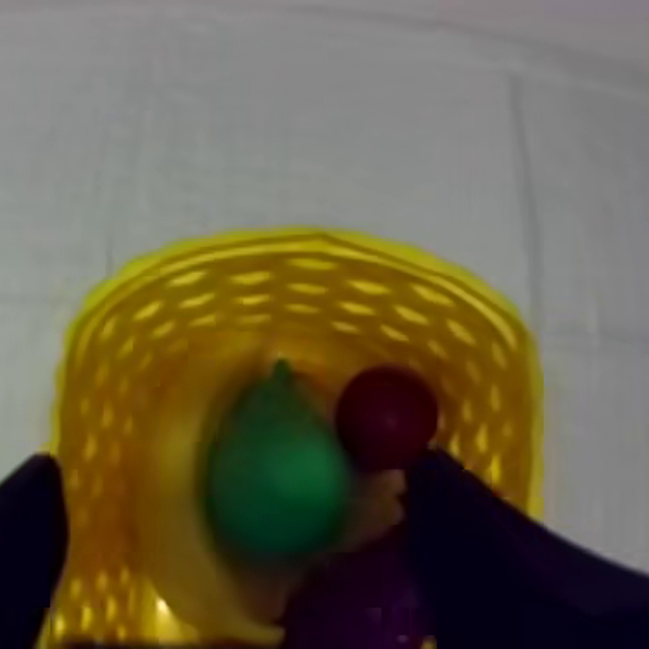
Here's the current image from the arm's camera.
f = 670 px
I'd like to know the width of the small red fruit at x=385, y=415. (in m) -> 0.046 m.
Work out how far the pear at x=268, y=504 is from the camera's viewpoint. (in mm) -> 269 mm.
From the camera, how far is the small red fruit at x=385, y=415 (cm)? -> 28.8 cm.
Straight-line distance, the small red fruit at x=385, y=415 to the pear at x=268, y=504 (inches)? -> 2.5 in.
